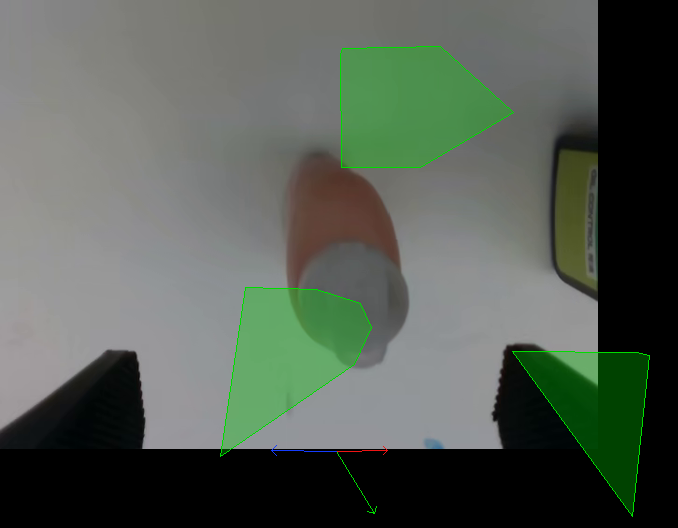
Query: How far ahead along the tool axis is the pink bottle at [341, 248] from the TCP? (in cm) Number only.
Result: 2.0
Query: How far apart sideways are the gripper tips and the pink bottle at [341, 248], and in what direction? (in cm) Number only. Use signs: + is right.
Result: 0.6
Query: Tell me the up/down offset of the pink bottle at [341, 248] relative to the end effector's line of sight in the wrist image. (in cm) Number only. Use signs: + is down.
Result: -1.9
